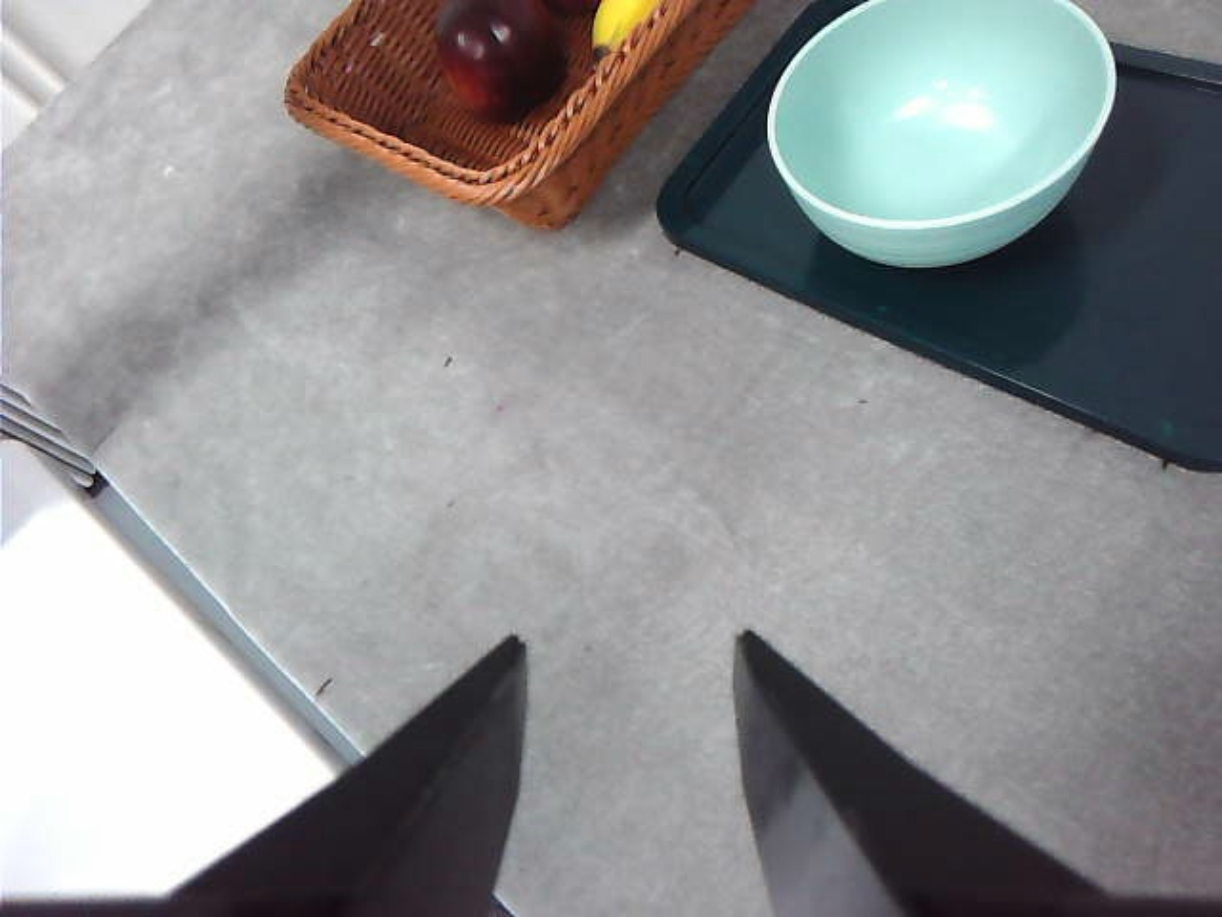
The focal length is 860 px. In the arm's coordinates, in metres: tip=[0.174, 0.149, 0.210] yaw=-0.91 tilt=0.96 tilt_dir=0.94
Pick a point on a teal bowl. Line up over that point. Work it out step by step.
Teal bowl: pixel (936, 125)
Going straight down, the gripper lands at: (837, 832)
Error right in the image ≈ 0.076 m
Error up in the image ≈ 0.278 m
Image right, in the arm's axes = (cos(yaw), sin(yaw)) = (cos(-0.91), sin(-0.91)) = (0.614, -0.790)
Image up, in the arm's axes = (-sin(yaw), cos(yaw)) = (0.790, 0.614)
Move = error right × image right + error up × image up = 0.076 × (0.614, -0.790) + 0.278 × (0.790, 0.614) = (0.266, 0.111) m
Goal = tip + move = (0.174, 0.149) + (0.266, 0.111) = (0.440, 0.260) m
Length of the move = √(0.266² + 0.111²) = 0.288 m
Lined up before the move (within 0.02 m)? 0.288 ≥ 0.02, so no
